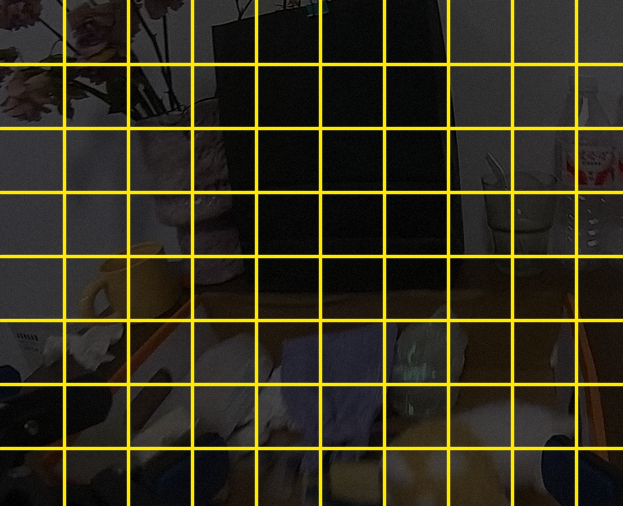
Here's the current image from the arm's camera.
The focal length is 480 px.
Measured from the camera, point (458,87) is 53.1 cm away.
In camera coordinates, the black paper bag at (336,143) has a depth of 50.1 cm.
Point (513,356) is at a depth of 35.9 cm.
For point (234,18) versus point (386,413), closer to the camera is point (386,413).
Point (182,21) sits 63.3 cm from the camera.
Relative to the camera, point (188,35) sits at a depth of 64.1 cm.
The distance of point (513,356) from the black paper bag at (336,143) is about 28.0 cm.
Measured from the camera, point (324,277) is 56.3 cm away.
